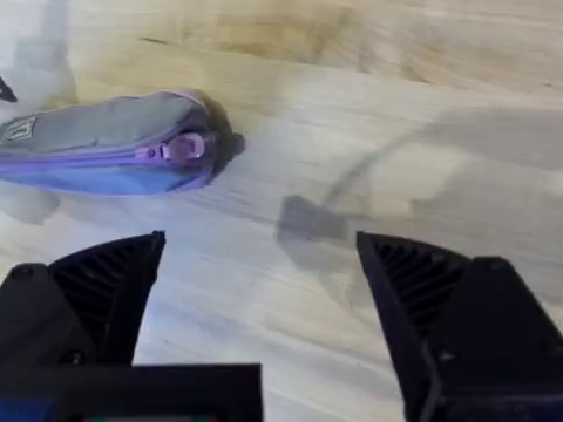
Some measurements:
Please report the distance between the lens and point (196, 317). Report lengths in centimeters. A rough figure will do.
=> 40 cm
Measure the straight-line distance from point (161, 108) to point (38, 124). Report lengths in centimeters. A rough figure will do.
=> 11 cm
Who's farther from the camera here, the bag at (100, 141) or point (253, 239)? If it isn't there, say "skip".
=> point (253, 239)
